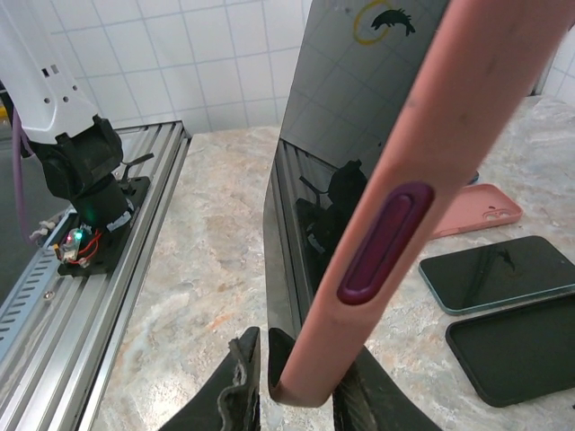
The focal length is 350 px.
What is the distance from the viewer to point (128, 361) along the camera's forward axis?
1.089 ft

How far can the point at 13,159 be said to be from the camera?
1.219ft

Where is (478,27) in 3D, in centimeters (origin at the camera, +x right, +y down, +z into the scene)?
(2.0, -2.0, 3.7)

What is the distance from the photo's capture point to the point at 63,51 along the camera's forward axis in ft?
2.087

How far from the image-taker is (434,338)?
319 mm

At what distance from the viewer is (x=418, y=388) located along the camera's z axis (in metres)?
0.287

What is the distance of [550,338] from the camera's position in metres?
0.305

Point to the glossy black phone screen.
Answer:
[341,117]

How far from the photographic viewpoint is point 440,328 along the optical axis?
1.071ft

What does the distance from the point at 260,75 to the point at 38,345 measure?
1.843 ft

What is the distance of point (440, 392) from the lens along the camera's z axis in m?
0.283

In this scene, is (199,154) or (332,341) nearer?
(332,341)

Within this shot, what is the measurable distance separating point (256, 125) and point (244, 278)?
44.5cm

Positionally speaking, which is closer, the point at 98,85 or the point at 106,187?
the point at 106,187

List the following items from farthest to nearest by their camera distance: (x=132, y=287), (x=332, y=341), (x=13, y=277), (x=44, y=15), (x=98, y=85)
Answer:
(x=98, y=85), (x=44, y=15), (x=13, y=277), (x=132, y=287), (x=332, y=341)

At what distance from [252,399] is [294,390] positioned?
0.040 ft

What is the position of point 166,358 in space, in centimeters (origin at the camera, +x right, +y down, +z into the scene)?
(-11.7, 13.5, 33.0)

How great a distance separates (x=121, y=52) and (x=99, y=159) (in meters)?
0.338
